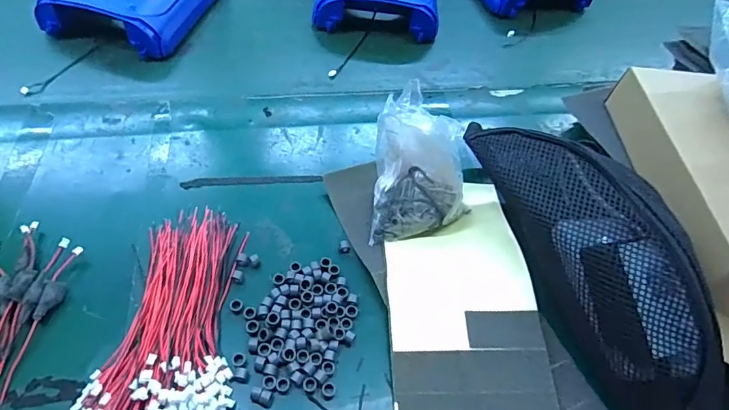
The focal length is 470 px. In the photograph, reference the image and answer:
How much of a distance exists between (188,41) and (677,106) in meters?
0.554

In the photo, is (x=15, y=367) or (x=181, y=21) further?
(x=181, y=21)

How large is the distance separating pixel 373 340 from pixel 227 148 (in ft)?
0.816

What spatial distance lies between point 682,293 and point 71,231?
0.483m

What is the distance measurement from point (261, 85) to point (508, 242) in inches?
13.06

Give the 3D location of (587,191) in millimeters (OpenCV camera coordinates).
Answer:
(179, -12, 385)

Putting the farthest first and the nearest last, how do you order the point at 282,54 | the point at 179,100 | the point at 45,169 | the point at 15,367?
the point at 282,54 → the point at 179,100 → the point at 45,169 → the point at 15,367

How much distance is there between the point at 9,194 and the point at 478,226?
0.438 meters

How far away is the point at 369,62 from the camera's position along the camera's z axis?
1.993 ft

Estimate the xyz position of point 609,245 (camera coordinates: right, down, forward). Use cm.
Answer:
(18.6, 2.9, 36.6)

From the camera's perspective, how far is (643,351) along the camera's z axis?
346 millimetres

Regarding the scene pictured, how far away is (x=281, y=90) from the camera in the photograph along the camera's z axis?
1.801 feet

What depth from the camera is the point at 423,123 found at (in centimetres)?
39.7

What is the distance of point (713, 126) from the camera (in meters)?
0.447

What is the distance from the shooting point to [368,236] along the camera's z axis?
0.437 m

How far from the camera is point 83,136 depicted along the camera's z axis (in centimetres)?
46.7

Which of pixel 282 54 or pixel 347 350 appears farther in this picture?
pixel 282 54

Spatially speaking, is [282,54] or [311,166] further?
[282,54]

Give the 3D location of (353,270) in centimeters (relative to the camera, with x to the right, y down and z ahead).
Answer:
(-1.1, 5.6, 41.6)

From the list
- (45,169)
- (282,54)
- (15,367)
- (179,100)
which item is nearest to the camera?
(15,367)

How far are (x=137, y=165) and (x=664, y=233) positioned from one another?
0.459 meters

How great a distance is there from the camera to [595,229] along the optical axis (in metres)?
0.376

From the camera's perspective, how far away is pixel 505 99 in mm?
578
